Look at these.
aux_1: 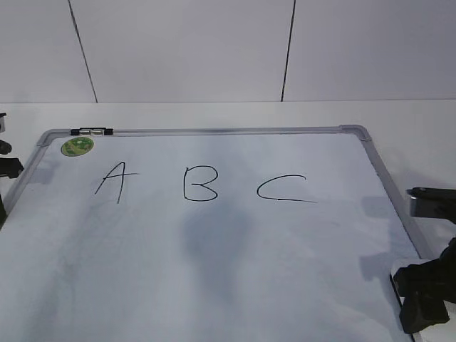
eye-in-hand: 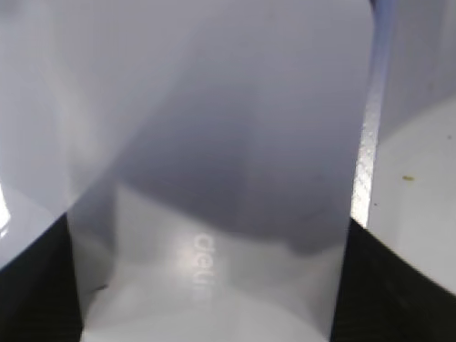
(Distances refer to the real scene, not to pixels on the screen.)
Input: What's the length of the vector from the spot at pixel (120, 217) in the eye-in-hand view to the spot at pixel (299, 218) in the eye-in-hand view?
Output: 0.038 m.
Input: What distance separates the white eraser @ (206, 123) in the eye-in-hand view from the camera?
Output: 0.088 m.
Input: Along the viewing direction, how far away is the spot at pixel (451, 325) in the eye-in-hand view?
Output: 0.072 m.
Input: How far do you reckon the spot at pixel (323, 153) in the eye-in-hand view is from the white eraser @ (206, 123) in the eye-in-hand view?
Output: 0.024 m.
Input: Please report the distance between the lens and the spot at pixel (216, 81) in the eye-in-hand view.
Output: 0.085 m.
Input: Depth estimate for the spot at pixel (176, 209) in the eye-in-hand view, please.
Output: 0.096 m.
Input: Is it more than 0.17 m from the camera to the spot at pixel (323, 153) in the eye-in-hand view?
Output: No.
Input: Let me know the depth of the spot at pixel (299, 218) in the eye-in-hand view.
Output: 0.097 m.
